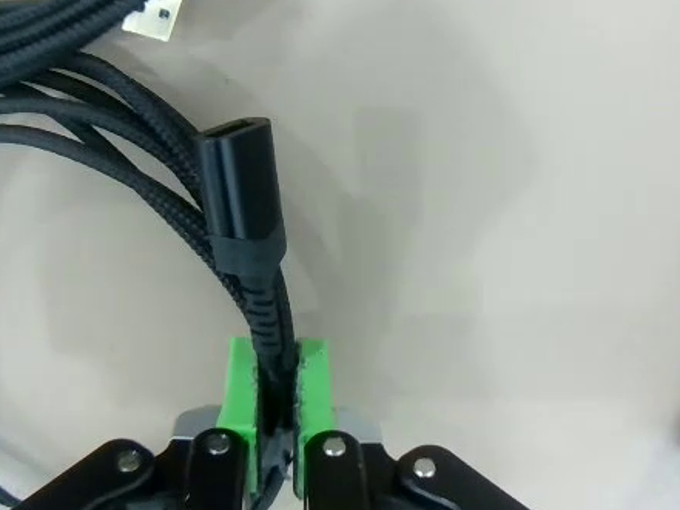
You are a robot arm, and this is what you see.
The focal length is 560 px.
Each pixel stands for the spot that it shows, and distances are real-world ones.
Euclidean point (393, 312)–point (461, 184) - 4 cm.
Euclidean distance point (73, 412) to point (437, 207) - 14 cm.
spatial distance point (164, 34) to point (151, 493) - 10 cm.
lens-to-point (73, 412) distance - 17 cm.
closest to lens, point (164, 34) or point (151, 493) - Point (151, 493).
